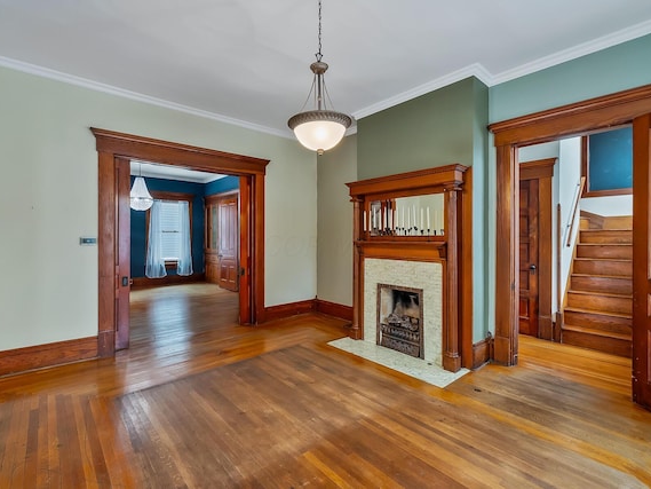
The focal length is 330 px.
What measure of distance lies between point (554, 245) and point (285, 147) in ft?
13.4

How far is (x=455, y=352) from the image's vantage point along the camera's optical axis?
3.42 metres

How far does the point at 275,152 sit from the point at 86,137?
2.53 meters

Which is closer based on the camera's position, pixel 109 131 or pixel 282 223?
pixel 109 131

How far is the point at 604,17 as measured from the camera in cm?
267

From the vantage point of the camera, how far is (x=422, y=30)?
2.81m

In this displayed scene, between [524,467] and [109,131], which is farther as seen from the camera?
[109,131]

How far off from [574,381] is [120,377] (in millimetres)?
4296

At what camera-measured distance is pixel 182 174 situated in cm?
890

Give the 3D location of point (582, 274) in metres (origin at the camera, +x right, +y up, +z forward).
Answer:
(3.53, -0.41, 4.71)

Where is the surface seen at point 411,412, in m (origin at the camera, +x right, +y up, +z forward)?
(0.66, -1.30, 2.61)

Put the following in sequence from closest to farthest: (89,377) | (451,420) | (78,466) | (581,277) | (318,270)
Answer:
(78,466) → (451,420) → (89,377) → (581,277) → (318,270)

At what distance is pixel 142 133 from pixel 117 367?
2681 millimetres

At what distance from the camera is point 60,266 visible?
3442 mm

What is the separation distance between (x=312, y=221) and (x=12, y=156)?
3.90 meters

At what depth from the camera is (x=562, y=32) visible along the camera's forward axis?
2.86m

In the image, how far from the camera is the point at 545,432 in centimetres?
238

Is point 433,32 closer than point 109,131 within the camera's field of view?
Yes

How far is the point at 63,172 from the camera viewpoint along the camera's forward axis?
136 inches

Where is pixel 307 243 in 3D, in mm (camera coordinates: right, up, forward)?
(-322, 21, 5739)

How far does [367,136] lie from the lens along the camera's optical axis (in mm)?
4464

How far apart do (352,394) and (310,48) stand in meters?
3.10

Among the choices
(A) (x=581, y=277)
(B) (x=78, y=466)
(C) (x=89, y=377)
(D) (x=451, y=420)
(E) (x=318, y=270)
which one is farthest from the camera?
(E) (x=318, y=270)
